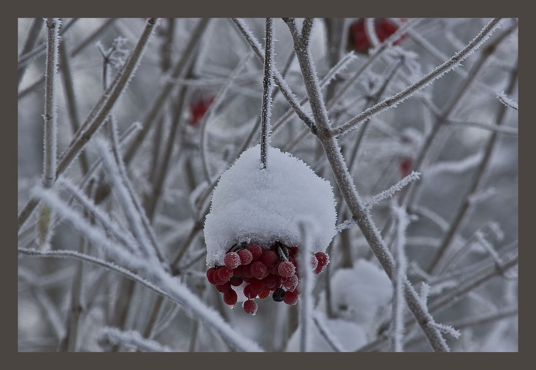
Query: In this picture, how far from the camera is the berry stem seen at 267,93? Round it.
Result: Looks like 19 inches.
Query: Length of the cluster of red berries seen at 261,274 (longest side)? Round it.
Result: That's around 3 inches.
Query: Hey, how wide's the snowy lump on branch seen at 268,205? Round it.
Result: roughly 4 inches
